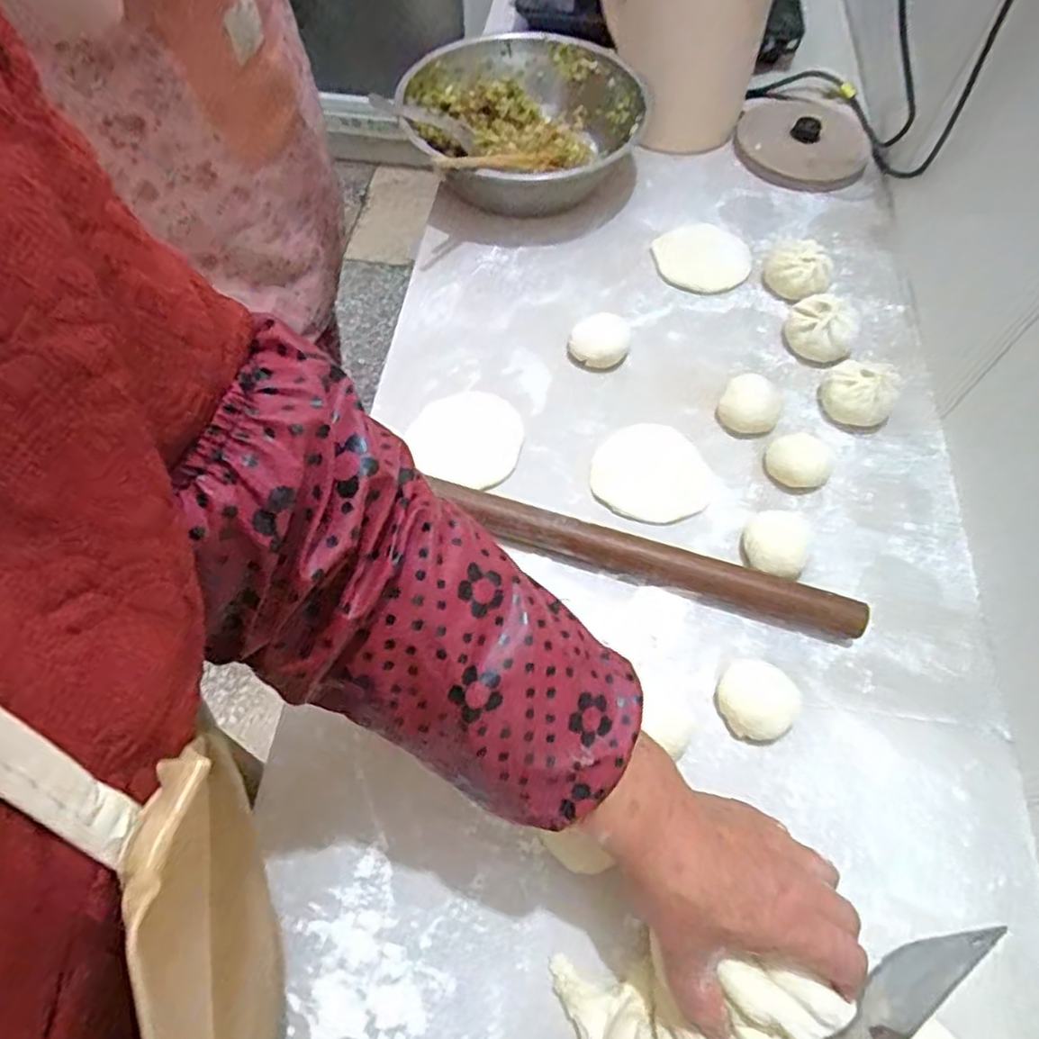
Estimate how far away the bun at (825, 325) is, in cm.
64.5
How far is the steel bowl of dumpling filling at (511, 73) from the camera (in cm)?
75.8
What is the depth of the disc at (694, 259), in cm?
72.2
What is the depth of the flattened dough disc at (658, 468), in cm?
58.1
